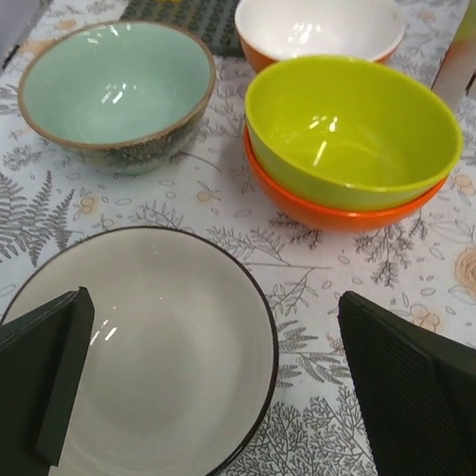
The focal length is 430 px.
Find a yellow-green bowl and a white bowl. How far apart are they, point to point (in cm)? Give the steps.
Yellow-green bowl: pixel (354, 131), depth ~ 26.8 cm
White bowl: pixel (291, 29), depth ~ 32.6 cm
Difference in the image plane ~ 9.9 cm
Depth difference = 32.6 - 26.8 = 5.8 cm
Straight-line distance = sqrt(difference in the image plane**2 + depth difference**2) = sqrt(9.9**2 + 5.8**2) = 11.5 cm
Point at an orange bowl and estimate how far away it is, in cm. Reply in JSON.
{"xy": [319, 217], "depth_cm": 21.4}
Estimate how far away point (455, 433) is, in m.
0.075
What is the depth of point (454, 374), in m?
0.076
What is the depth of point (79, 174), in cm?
30.1
